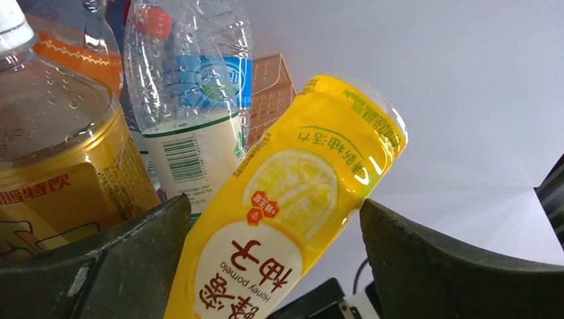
The side-to-side move that centers the gripper on the yellow plastic juice bottle at (318, 162) is 19 mm right.
Moving straight along its axis, the tool tip reaches the level of the cap at (14, 24) after 5 mm.
To center on the cap at (14, 24), the arm must translate left.
